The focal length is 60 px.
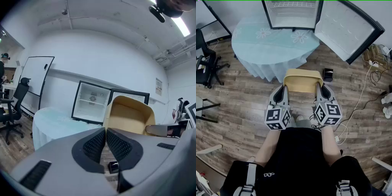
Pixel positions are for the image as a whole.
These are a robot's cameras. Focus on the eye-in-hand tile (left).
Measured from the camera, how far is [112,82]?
1193 millimetres

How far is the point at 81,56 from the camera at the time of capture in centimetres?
117.6

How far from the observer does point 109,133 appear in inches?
3.64

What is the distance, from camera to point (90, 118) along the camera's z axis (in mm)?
748

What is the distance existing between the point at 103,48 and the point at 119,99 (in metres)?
1.704

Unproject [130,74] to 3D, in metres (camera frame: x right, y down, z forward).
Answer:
(0.802, -0.609, 1.236)

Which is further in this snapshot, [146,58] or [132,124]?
[146,58]

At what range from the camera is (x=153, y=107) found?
1.323 m

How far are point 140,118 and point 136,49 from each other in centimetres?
232.1

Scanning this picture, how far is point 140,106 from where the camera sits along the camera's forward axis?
0.139m

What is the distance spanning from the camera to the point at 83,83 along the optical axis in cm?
67.2

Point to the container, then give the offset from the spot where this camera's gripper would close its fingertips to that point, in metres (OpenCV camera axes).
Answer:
(131, 116), offset (0.071, 0.002, 0.037)

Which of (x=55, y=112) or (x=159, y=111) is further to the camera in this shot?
(x=159, y=111)

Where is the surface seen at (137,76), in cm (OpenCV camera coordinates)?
(101.2, -59.0, 124.6)

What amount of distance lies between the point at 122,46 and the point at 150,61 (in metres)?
1.125

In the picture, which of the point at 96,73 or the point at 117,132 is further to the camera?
the point at 96,73

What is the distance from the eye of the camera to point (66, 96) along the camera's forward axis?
4.139ft

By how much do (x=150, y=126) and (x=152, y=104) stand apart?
1.950 metres
